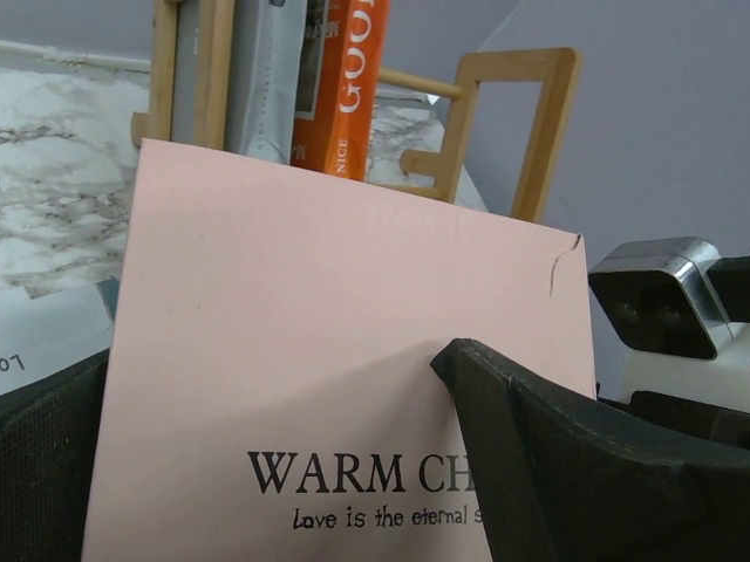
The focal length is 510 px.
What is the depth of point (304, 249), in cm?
13.8
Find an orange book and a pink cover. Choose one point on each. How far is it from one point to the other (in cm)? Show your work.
Orange book: at (331, 111), depth: about 31.4 cm
Pink cover: at (309, 278), depth: about 13.7 cm
Difference across the image: about 10.7 cm
Depth difference = 31.4 - 13.7 = 17.7 cm
Distance = sqrt(difference across the image^2 + depth difference^2) = sqrt(10.7^2 + 17.7^2) = 20.7 cm
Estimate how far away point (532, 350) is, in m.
0.17
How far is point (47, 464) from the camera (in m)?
0.10
